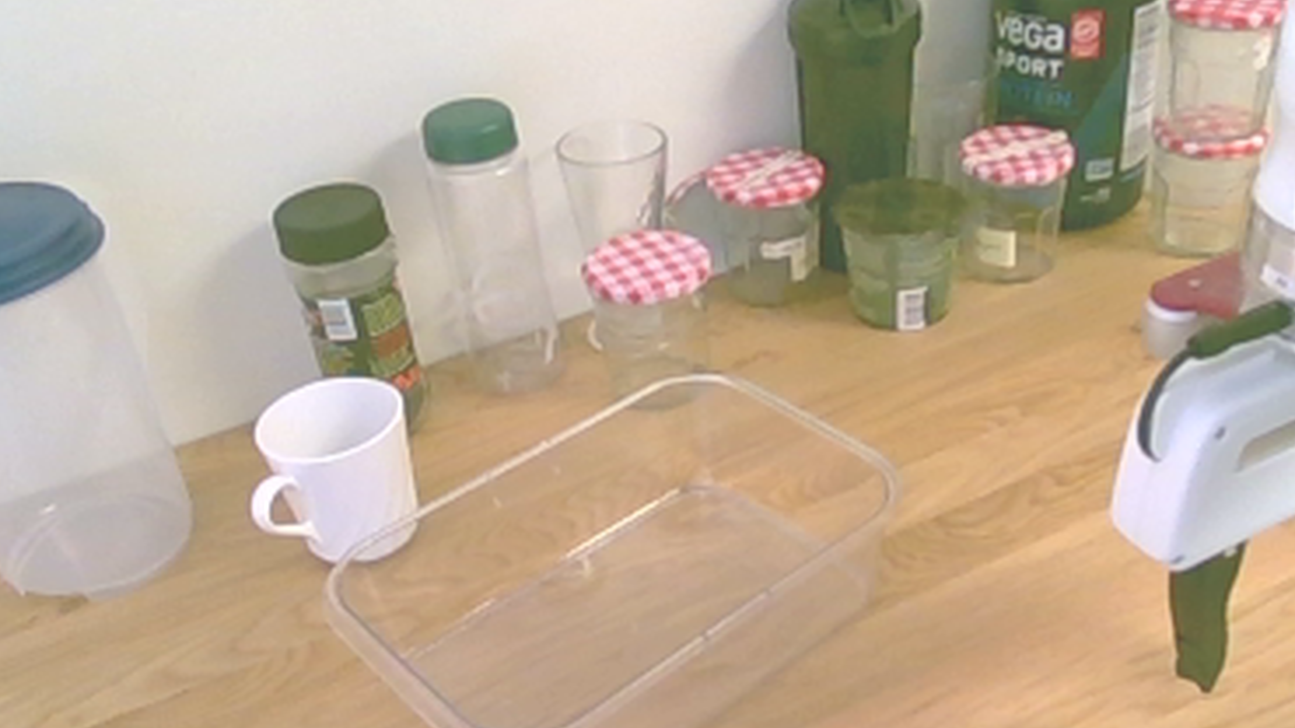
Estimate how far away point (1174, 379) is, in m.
0.501
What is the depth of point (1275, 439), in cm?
53.1
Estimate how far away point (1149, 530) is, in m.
0.531
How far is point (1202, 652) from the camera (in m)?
0.606
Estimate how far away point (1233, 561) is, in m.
0.568
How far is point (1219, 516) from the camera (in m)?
0.533
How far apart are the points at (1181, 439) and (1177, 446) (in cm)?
0.3
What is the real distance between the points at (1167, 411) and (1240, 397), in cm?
2.6
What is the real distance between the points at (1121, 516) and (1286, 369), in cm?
8.2
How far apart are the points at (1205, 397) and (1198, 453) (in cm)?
2.0
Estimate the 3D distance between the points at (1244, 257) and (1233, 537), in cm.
10.8
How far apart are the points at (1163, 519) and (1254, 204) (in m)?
0.122
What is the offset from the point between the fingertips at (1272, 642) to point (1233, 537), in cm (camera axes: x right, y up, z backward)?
-5.0, 5.3, 9.4
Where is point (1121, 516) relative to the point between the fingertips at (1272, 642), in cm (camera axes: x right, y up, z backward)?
-9.5, 6.2, 9.8
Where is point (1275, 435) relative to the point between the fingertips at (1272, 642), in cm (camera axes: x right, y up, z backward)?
-4.0, 9.3, 11.2
